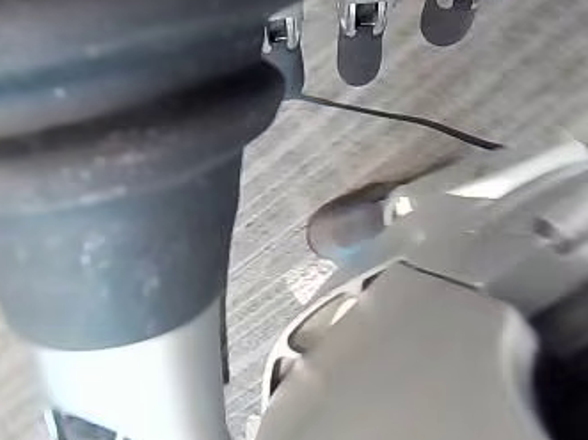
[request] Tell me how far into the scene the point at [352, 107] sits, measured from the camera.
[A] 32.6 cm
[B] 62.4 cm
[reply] B
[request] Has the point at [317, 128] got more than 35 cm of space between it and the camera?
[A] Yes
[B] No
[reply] A
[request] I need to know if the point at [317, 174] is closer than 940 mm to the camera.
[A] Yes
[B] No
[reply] A
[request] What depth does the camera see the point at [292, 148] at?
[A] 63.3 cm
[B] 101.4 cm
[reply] A
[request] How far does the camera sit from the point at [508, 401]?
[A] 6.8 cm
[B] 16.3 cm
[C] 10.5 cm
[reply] C
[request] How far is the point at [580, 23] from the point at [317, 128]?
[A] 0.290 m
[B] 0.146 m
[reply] A
